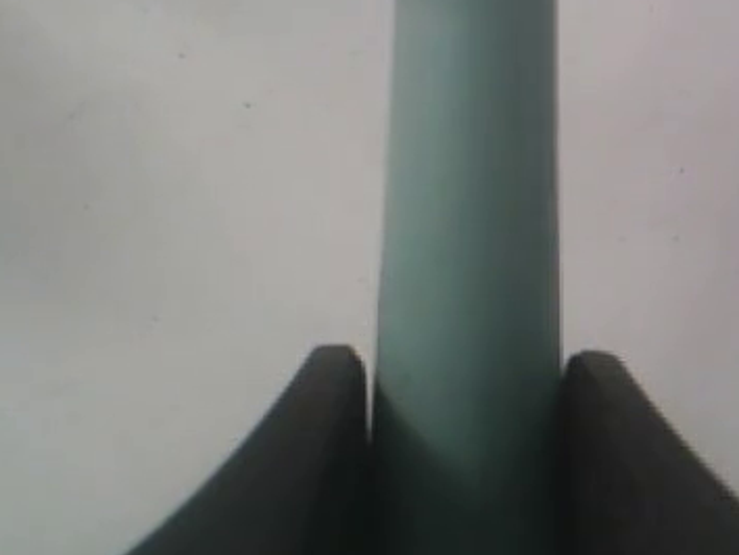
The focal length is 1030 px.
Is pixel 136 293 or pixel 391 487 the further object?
pixel 136 293

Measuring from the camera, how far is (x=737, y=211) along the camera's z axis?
0.25 m

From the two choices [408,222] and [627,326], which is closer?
[408,222]

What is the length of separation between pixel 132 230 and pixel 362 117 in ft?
0.20

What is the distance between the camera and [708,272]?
0.25 m

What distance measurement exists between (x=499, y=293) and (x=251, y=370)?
0.15 metres

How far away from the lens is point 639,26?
246 millimetres

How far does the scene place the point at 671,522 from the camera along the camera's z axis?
0.08 meters

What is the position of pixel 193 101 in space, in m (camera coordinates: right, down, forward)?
(-0.042, -0.042, 0.245)

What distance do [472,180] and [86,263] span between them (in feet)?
0.53

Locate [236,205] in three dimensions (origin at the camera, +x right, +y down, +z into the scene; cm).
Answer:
(-3.1, -1.7, 24.8)

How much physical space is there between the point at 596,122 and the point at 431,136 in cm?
15.0

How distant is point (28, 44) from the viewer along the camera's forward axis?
242 millimetres

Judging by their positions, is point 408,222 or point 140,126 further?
point 140,126

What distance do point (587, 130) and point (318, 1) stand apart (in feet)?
0.24

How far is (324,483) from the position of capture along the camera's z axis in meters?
0.09

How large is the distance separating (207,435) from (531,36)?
165 millimetres

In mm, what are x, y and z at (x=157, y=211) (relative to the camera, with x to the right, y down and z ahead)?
(-50, -16, 248)

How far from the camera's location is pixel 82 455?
253mm

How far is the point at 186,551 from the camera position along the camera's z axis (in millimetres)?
81

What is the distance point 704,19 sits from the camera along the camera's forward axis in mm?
247
